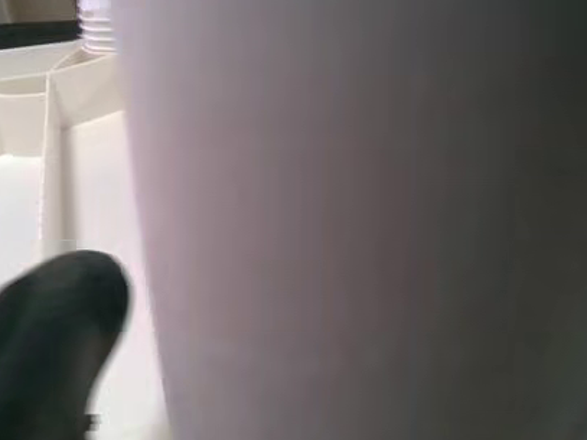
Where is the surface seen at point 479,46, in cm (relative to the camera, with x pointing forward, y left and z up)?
(4.7, -1.4, 1.4)

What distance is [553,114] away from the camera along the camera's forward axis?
0.05 meters

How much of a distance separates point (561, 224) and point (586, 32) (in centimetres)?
1.8

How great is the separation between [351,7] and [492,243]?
0.98 inches

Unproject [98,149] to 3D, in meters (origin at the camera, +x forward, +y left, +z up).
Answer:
(0.274, 0.094, 0.034)

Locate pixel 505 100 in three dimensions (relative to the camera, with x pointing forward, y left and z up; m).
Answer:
(0.049, -0.017, 0.010)

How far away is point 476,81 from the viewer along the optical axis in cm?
4.8

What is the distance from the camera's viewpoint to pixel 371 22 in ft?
0.16

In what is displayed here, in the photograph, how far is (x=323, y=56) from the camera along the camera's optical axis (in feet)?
0.17

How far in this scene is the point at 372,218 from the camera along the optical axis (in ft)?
0.18

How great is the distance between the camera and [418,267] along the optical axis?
0.06 metres

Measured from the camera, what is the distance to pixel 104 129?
290mm

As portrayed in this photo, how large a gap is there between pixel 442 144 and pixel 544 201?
11 mm

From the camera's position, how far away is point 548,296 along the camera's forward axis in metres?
0.06

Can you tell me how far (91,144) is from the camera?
0.28 m
